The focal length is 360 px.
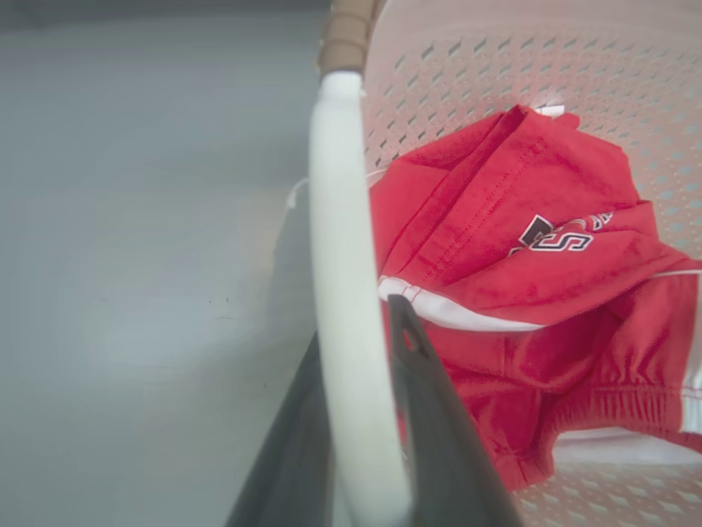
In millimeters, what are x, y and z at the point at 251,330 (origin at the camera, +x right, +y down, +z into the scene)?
(-58, 39, 213)

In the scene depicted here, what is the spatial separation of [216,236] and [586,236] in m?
0.191

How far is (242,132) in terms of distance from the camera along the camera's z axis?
22.9 centimetres

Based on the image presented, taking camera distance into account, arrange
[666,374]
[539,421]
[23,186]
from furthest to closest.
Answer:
[23,186] → [539,421] → [666,374]

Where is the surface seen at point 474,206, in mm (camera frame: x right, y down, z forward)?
(54, -24, 153)

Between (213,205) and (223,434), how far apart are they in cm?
13.1

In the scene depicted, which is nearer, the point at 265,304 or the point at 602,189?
the point at 602,189

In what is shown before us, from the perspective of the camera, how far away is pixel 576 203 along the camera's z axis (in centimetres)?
15.7

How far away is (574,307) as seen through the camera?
13.9cm

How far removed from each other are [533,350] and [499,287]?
4.3 cm

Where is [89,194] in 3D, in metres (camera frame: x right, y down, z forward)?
(-0.144, -0.038, 0.206)

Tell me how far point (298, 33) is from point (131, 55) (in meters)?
0.102

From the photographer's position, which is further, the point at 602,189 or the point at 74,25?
the point at 74,25

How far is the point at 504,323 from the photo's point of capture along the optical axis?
5.34 inches

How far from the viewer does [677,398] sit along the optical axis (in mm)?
123

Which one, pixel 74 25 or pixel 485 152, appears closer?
pixel 485 152

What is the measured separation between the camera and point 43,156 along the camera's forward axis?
0.671 feet

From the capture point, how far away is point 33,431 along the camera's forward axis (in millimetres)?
184

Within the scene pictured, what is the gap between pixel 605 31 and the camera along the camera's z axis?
0.504 feet

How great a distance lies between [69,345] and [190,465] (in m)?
0.090

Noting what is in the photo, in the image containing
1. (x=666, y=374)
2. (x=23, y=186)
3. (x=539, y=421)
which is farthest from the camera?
(x=23, y=186)

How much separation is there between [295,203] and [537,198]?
0.453 ft

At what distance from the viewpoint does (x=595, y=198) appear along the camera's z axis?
0.158 meters
